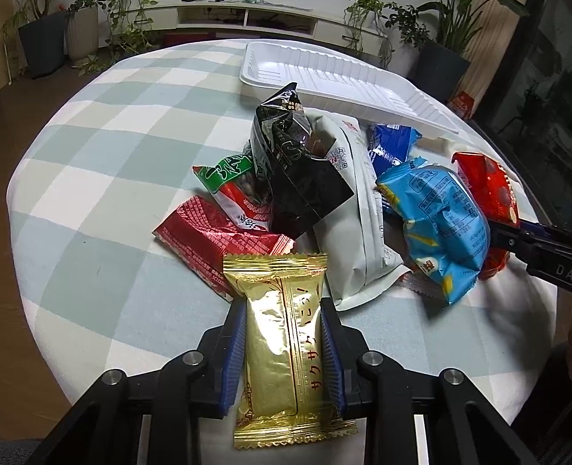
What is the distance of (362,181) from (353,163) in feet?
0.047

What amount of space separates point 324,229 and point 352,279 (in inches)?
1.16

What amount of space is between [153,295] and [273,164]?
0.310 feet

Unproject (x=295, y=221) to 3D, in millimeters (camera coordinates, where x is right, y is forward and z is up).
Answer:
(5, 144, 6)

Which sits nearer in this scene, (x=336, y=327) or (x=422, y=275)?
(x=336, y=327)

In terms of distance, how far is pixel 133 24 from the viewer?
1.217m

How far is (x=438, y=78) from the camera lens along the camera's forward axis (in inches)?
66.08

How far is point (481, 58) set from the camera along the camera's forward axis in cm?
153.5

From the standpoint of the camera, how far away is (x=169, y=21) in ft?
4.351

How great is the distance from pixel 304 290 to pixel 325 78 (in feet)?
1.157

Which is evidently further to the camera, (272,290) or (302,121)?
(302,121)

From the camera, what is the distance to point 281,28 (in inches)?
62.84

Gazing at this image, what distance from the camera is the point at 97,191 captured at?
151 mm

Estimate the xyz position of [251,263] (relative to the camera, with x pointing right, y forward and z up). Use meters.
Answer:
(-0.015, 0.118, -0.014)

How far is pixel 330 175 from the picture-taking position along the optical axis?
5.32 inches

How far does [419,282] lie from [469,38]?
96.05 inches

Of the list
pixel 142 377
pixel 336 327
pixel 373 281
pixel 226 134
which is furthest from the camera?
pixel 226 134

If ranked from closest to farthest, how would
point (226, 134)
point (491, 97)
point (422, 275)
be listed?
point (422, 275)
point (226, 134)
point (491, 97)

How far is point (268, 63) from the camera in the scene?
0.350m

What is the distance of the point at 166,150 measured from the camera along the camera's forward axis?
7.41 inches

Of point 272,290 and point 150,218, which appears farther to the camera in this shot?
point 150,218

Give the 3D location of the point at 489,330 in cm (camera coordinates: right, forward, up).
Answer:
(14.7, 14.7, -7.0)

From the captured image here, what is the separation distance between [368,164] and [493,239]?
0.104 m
